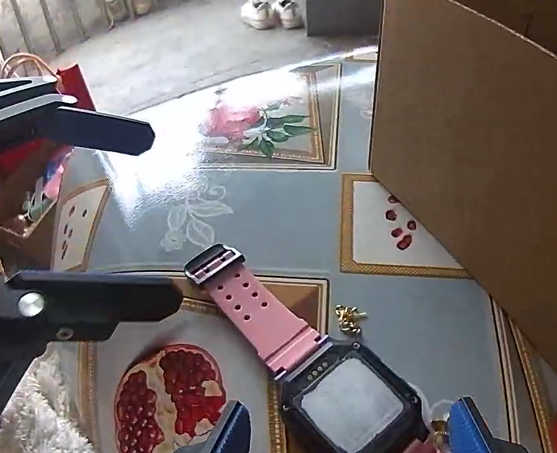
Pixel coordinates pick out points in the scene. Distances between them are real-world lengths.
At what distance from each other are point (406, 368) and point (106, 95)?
1.625m

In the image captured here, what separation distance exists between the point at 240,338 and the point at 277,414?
0.108ft

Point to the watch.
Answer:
[341,397]

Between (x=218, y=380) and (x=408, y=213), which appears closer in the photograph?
(x=218, y=380)

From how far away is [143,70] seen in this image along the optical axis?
1510 millimetres

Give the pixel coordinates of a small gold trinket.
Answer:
(351,319)

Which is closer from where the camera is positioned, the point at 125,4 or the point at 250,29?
the point at 250,29

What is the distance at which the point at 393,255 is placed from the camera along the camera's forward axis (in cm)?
16.0

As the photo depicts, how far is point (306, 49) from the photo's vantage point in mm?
1336

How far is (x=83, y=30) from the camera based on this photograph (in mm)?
2076

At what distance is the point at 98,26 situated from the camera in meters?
2.085

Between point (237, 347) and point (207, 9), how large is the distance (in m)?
2.088

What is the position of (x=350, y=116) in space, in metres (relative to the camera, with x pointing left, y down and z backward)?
(-0.038, -0.062, -0.219)

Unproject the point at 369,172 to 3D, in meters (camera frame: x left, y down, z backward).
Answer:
(-0.043, -0.027, -0.191)

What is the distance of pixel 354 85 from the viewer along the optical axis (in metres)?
0.237

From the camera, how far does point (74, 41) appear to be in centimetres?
211.2

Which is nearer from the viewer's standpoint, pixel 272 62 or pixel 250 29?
pixel 272 62

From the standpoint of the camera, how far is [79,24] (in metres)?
2.038
